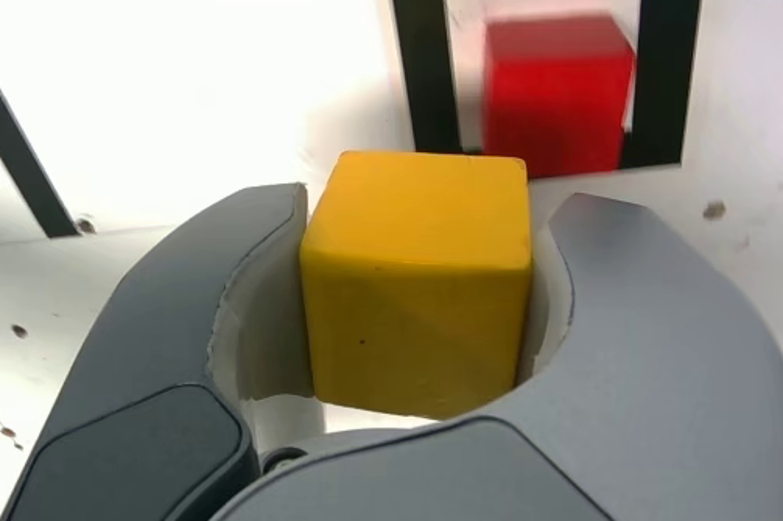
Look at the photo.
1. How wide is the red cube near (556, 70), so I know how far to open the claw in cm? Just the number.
4.0
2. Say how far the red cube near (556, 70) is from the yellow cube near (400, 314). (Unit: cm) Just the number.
10.9
